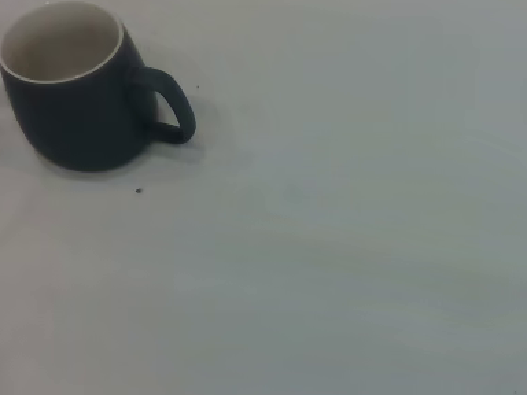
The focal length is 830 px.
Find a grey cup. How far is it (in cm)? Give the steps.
Pixel: (77, 82)
Edge pixels: (14, 111), (143, 63)
Size in the image = √((143 - 14)² + (111 - 63)²) = 138 px
Real size ≈ 8.7 cm
Distance from the camera = focal length × real size / size in the image = 830 × 8.7 / 138 = 52.3 cm
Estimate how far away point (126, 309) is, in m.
0.527
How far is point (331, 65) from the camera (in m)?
0.635
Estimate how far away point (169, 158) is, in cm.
58.8
